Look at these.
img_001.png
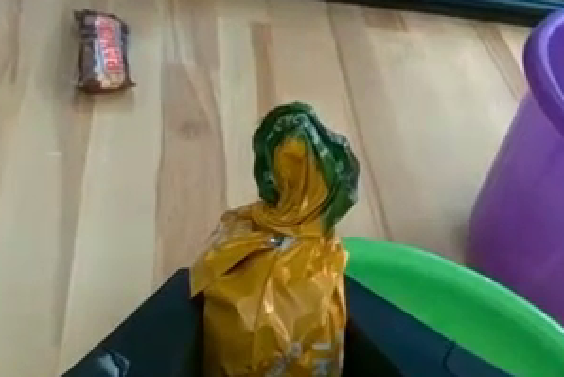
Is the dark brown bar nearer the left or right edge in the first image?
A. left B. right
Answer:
A
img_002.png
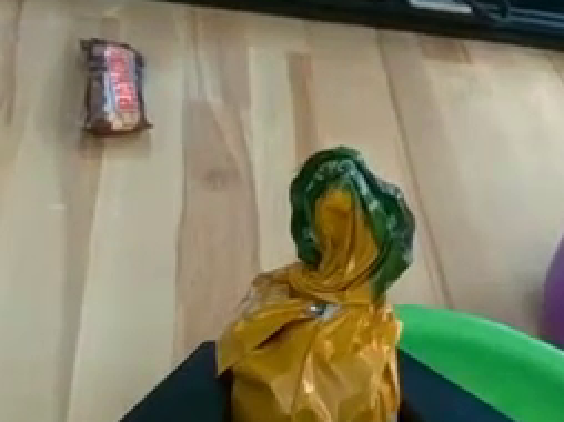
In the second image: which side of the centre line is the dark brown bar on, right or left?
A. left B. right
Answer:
A
